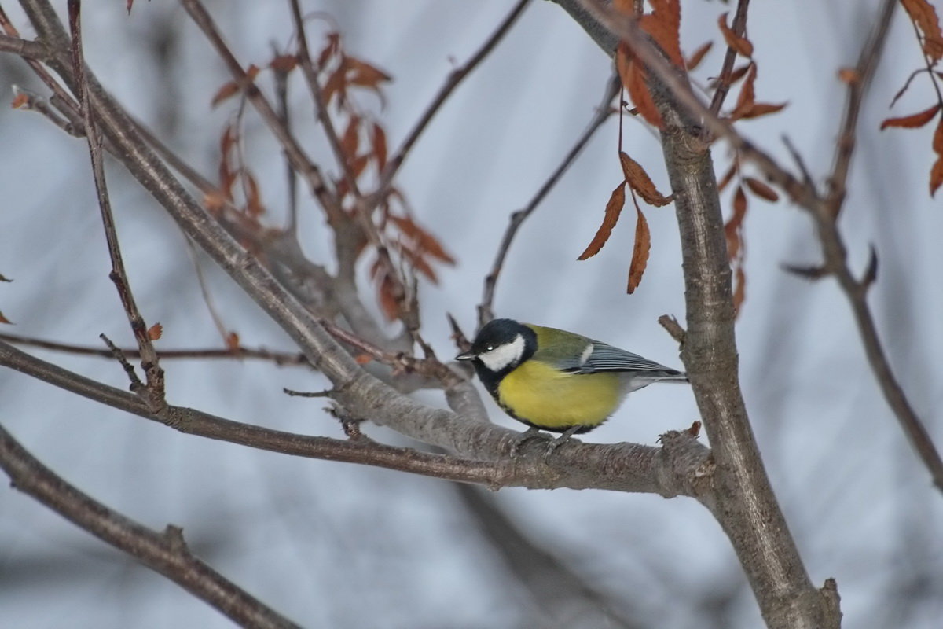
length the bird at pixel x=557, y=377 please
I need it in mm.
149
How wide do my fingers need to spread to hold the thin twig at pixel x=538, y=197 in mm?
5
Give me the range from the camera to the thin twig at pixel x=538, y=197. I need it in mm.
807
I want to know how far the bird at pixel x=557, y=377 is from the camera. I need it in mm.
905
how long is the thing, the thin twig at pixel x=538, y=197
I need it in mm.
163
